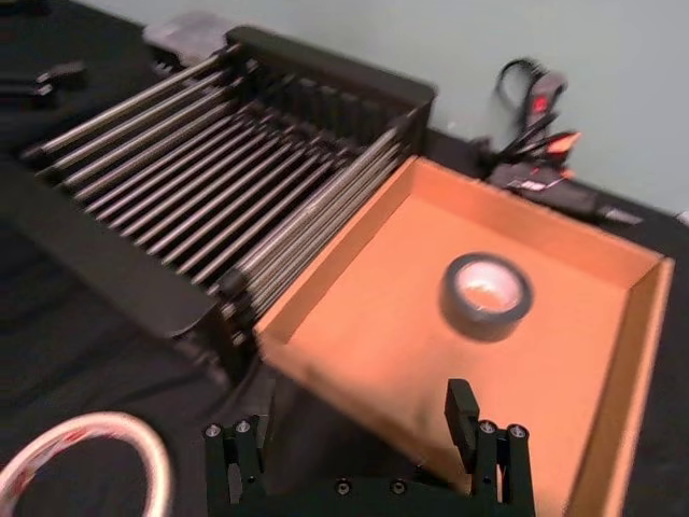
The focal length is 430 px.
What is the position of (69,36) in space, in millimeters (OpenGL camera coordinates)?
(-401, 330, -606)

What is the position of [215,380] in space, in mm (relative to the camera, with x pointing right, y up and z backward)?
(-84, -74, -269)

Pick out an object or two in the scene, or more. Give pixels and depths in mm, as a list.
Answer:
- silver tape [487, 293]: 306 mm
- white tape [81, 475]: 234 mm

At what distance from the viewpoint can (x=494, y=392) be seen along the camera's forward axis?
267mm

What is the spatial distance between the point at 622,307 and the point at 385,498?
276 mm

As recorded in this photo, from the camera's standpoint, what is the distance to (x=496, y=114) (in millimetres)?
403

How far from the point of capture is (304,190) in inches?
14.62

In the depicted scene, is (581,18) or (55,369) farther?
(581,18)

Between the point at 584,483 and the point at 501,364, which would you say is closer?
the point at 584,483

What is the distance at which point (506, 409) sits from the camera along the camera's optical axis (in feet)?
0.853

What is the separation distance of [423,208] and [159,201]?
0.754ft

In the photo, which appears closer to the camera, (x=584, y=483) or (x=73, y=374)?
(x=584, y=483)

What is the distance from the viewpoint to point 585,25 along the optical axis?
1.037ft

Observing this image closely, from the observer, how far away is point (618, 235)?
14.05 inches

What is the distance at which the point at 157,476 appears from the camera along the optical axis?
224 millimetres

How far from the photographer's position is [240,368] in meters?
0.260

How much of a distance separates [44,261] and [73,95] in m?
0.271

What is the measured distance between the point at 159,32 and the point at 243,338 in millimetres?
427
